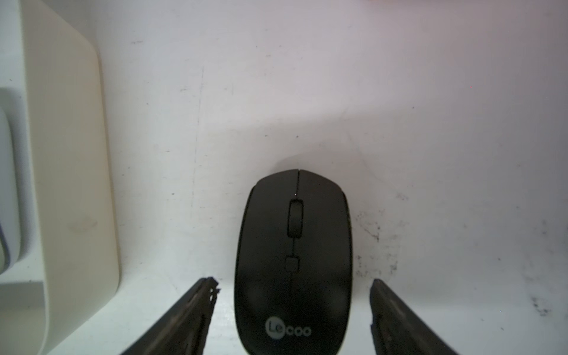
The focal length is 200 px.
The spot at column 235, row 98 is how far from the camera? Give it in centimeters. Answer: 12.6 centimeters
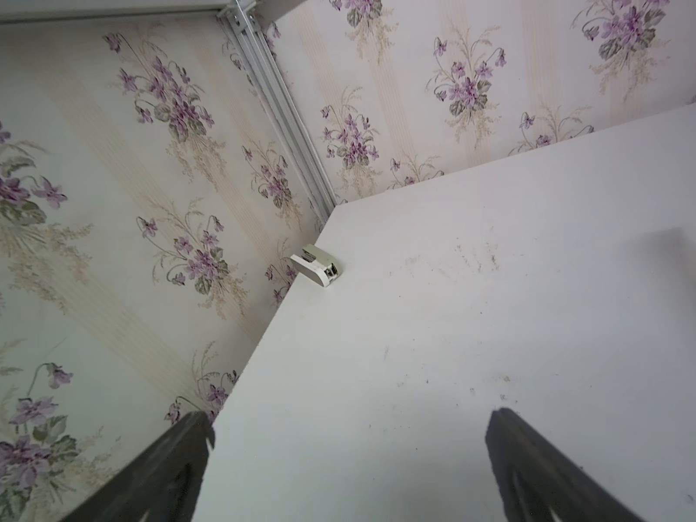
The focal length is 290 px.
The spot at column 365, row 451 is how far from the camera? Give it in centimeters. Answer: 23.4 centimeters
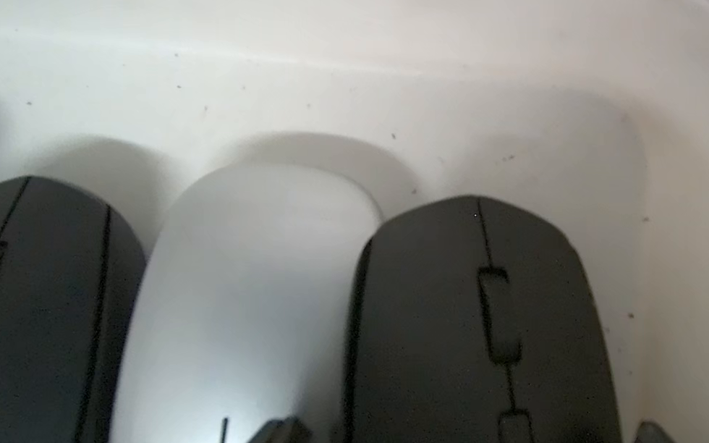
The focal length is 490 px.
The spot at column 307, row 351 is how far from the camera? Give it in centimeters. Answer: 11.2 centimeters
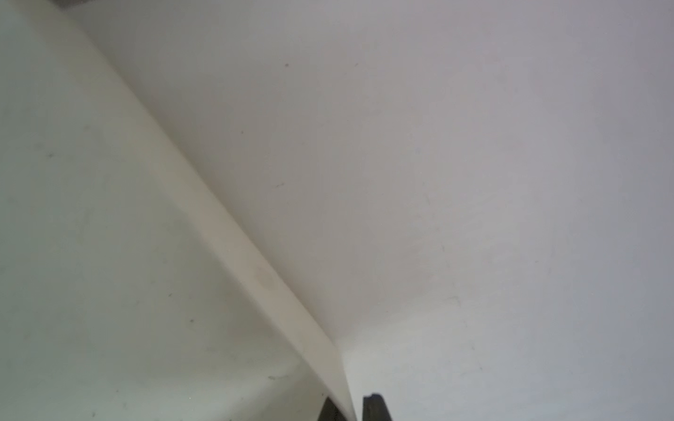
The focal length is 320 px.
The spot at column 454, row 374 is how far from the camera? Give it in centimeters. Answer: 11.1 centimeters
